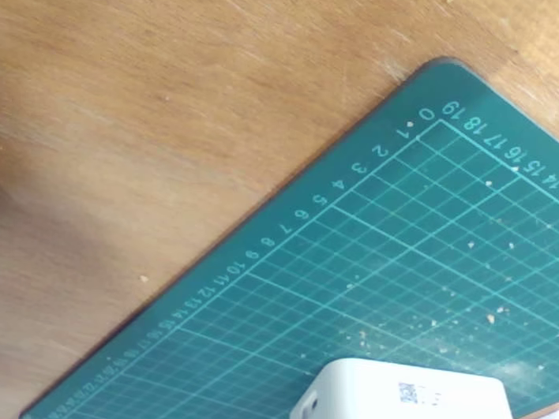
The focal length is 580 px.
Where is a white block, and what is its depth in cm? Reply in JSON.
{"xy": [370, 396], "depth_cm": 37.7}
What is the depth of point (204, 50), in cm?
22.8
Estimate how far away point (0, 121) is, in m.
0.25
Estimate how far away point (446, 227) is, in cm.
30.4
